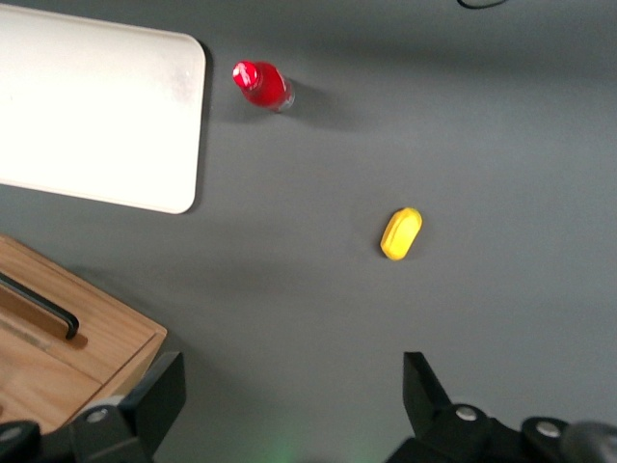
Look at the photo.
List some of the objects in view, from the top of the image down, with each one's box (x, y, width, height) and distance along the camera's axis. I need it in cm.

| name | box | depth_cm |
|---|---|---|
| white tray | [0, 5, 205, 208] | 56.5 |
| red bottle | [232, 61, 63, 51] | 38.9 |
| wooden drawer box | [0, 235, 167, 197] | 45.6 |

